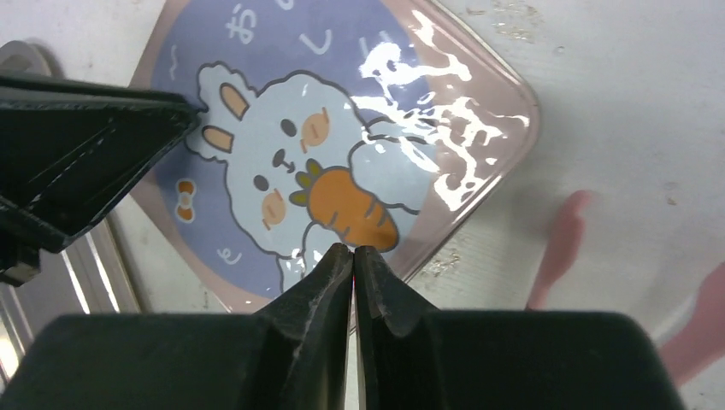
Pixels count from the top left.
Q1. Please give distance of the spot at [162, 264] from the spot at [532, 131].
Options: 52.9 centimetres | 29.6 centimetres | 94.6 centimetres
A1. 29.6 centimetres

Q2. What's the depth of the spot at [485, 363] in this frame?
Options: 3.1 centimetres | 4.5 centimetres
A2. 3.1 centimetres

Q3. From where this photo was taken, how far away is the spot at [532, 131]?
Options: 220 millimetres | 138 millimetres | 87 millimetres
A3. 138 millimetres

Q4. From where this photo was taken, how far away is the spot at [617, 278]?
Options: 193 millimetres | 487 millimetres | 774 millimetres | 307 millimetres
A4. 193 millimetres

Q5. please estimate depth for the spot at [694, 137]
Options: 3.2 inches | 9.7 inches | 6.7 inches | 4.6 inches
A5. 6.7 inches

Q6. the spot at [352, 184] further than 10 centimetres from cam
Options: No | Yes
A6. Yes

